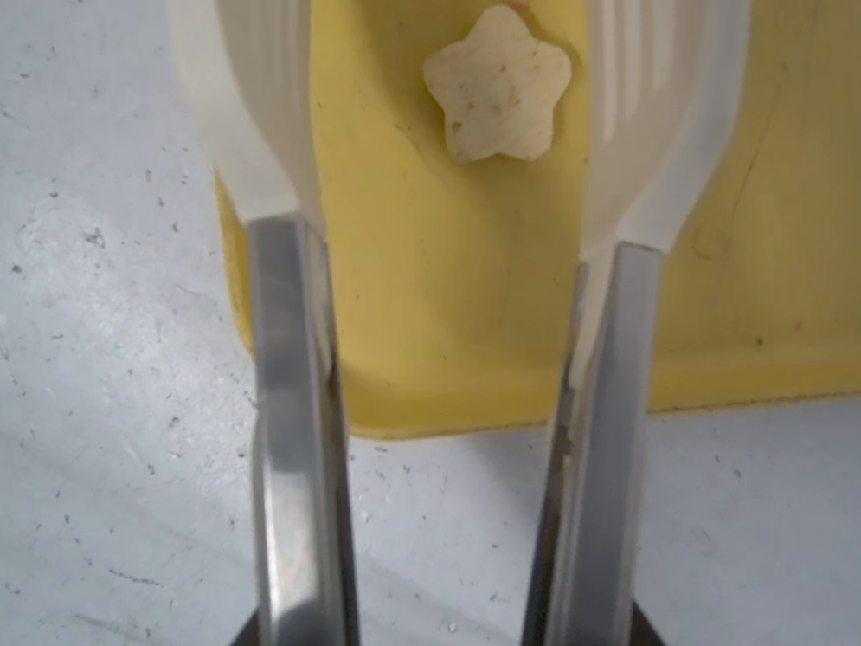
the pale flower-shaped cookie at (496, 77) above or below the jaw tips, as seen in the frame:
Above.
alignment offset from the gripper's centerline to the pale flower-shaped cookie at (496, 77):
9 millimetres to the right, 67 millimetres up.
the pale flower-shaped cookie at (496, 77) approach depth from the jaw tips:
66 millimetres.
